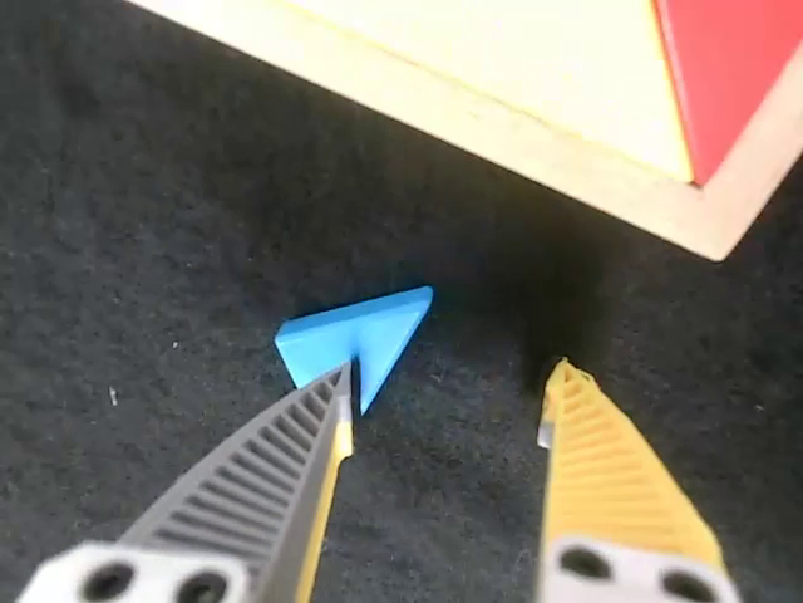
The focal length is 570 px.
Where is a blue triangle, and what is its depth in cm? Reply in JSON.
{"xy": [358, 332], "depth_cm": 12.6}
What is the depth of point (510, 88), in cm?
10.3
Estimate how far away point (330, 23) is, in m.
0.103
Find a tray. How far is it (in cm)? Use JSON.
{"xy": [502, 132], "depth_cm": 10.6}
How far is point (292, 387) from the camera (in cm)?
13.9
